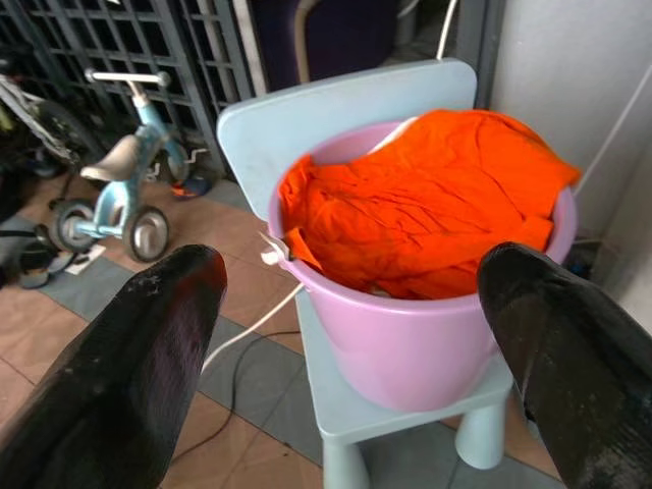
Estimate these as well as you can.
Say which is nearer to the lens: the point at 537,16 or the point at 174,23. Going with the point at 537,16.
Next: the point at 237,15 or the point at 39,359, which is closer to the camera? The point at 39,359 is closer.
From where the camera stands, is the point at 42,245 or the point at 540,274 closer? the point at 540,274
Give the 3D distance separating the point at 42,245 and the point at 174,23. They're about 807 mm apart.
